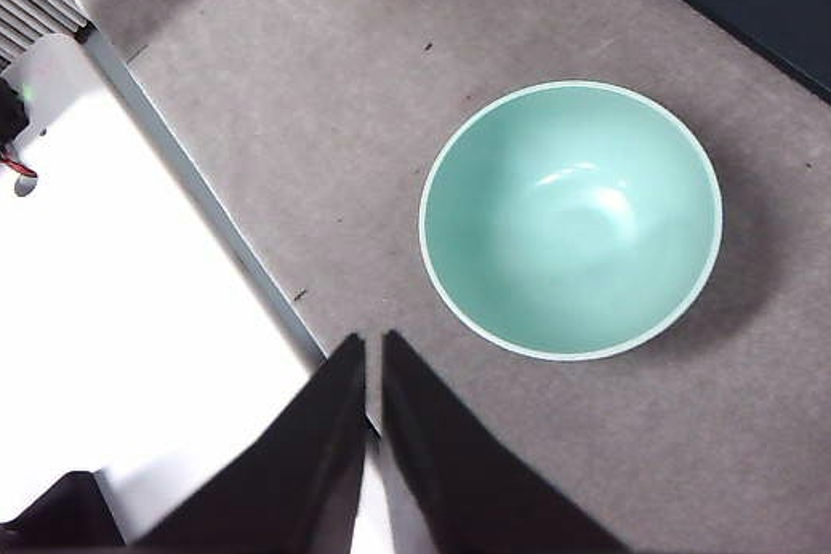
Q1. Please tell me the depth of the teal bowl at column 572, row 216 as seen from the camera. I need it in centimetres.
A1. 34.5cm.

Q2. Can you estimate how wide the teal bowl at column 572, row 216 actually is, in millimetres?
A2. 117mm.

